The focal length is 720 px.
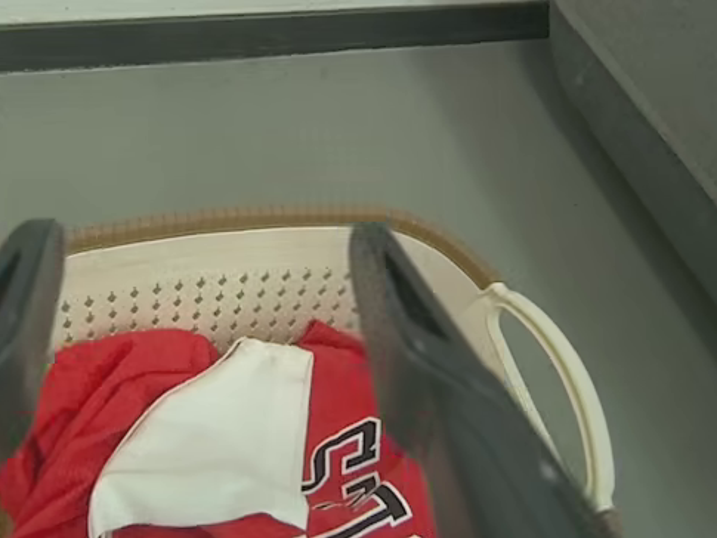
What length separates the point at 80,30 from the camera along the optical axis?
21.80 inches

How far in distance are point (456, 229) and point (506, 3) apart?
259mm

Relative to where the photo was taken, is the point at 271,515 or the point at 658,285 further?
the point at 658,285

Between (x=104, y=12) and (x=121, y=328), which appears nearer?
(x=121, y=328)

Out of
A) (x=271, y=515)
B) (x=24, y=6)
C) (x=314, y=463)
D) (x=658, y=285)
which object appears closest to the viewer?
(x=271, y=515)

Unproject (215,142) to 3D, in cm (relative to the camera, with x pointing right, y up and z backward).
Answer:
(-11.7, 10.5, -58.1)

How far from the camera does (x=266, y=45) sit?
0.642 metres

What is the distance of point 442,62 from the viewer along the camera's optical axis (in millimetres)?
715

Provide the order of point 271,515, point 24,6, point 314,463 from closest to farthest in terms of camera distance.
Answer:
point 271,515, point 314,463, point 24,6

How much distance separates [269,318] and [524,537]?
37.6 centimetres

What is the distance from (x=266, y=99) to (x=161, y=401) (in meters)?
0.324

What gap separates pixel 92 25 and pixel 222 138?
14.5 cm

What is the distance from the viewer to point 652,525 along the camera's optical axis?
52.0 cm

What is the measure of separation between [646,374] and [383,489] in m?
0.300

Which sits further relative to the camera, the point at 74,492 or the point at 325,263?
the point at 325,263

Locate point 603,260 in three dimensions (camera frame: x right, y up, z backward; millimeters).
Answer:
(194, 8, -634)

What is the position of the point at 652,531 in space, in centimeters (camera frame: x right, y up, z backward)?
(18.5, -16.8, -51.7)

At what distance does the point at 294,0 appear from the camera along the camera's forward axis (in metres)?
0.621

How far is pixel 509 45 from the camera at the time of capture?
75.5cm

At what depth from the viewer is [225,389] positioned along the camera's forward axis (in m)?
0.406

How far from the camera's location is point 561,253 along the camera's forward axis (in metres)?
0.626

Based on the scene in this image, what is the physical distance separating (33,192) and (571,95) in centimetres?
46.4

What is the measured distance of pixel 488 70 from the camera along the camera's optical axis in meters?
0.726
